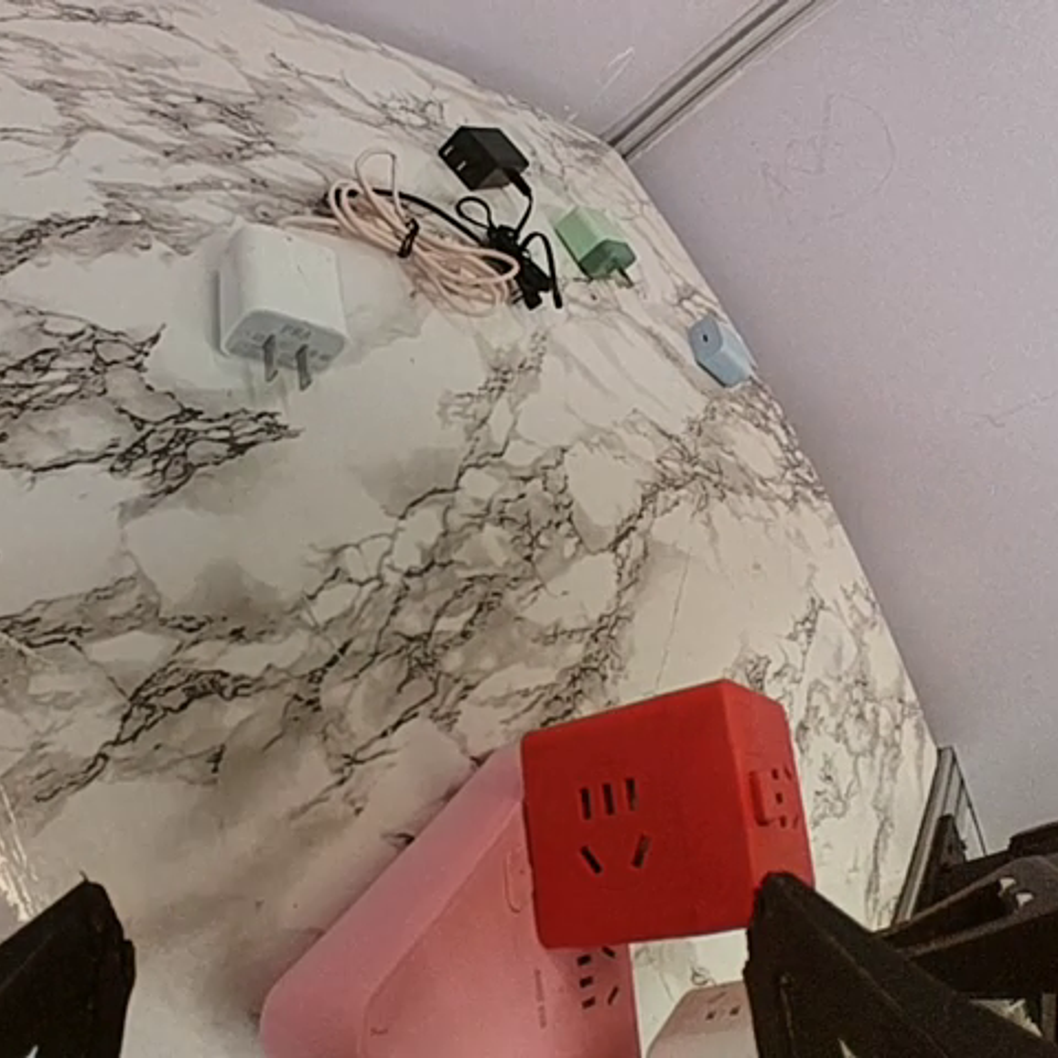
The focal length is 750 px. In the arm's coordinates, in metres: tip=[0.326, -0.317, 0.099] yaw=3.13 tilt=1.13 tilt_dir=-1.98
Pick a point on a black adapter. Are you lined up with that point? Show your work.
Black adapter: pixel (486, 159)
Spot straight below the gripper: (192, 933)
Gap right in the image ≈ 0.099 m
Gap up in the image ≈ 0.402 m
Image right, in the arm's axes = (cos(yaw), sin(yaw)) = (cos(3.13), sin(3.13)) = (-1.000, 0.012)
Image up, in the arm's axes = (-sin(yaw), cos(yaw)) = (-0.012, -1.000)
Move = gap right · image right + gap up · image up = 0.099 · (-1.000, 0.012) + 0.402 · (-0.012, -1.000) = (-0.104, -0.401) m
Goal = tip + move = (0.326, -0.317) + (-0.104, -0.401) = (0.222, -0.718) m
Distance to move = √((-0.104)² + (-0.401)²) = 0.414 m
Lined up (within 0.02 m)? 0.414 ≥ 0.02, so no
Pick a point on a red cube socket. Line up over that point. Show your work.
Red cube socket: pixel (662, 803)
Spot straight below the gripper: (192, 933)
Gap right in the image ≈ 0.080 m
Gap up in the image ≈ 0.029 m
Image right, in the arm's axes = (cos(yaw), sin(yaw)) = (cos(3.13), sin(3.13)) = (-1.000, 0.012)
Image up, in the arm's axes = (-sin(yaw), cos(yaw)) = (-0.012, -1.000)
Move = gap right · image right + gap up · image up = 0.080 · (-1.000, 0.012) + 0.029 · (-0.012, -1.000) = (-0.080, -0.028) m
Goal = tip + move = (0.326, -0.317) + (-0.080, -0.028) = (0.246, -0.345) m
Distance to move = √((-0.080)² + (-0.028)²) = 0.085 m
Lined up already (within 0.02 m)? 0.085 ≥ 0.02, so no
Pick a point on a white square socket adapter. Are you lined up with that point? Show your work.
White square socket adapter: pixel (278, 281)
Spot straight below the gripper: (192, 933)
Gap right in the image ≈ -0.011 m, after correcting for the viewing angle (in raw pixels, the point is right of the landing spot)
Gap up in the image ≈ 0.194 m
Image right, in the arm's axes = (cos(yaw), sin(yaw)) = (cos(3.13), sin(3.13)) = (-1.000, 0.012)
Image up, in the arm's axes = (-sin(yaw), cos(yaw)) = (-0.012, -1.000)
Move = gap right · image right + gap up · image up = -0.011 · (-1.000, 0.012) + 0.194 · (-0.012, -1.000) = (0.009, -0.194) m
Goal = tip + move = (0.326, -0.317) + (0.009, -0.194) = (0.335, -0.511) m
Distance to move = √(0.009² + (-0.194)²) = 0.194 m
Lined up (within 0.02 m)? 0.194 ≥ 0.02, so no
